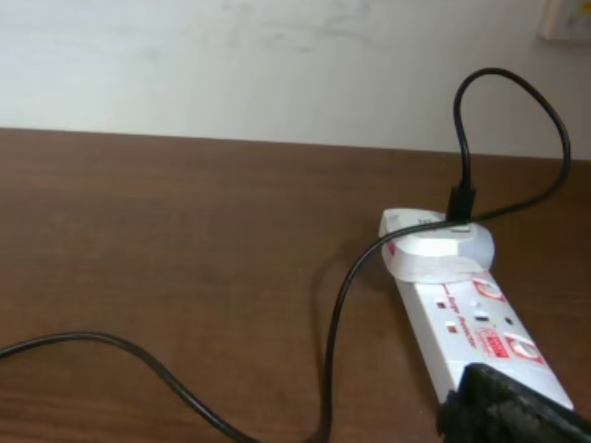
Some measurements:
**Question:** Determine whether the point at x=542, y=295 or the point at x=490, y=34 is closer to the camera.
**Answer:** the point at x=542, y=295

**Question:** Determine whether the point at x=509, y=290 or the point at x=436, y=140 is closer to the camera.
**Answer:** the point at x=509, y=290

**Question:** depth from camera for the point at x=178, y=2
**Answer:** 20.9 in

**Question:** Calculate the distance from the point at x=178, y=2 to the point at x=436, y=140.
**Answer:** 13.5 in

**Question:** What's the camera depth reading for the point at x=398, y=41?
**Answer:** 22.8 in

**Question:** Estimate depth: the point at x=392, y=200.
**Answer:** 21.1 in

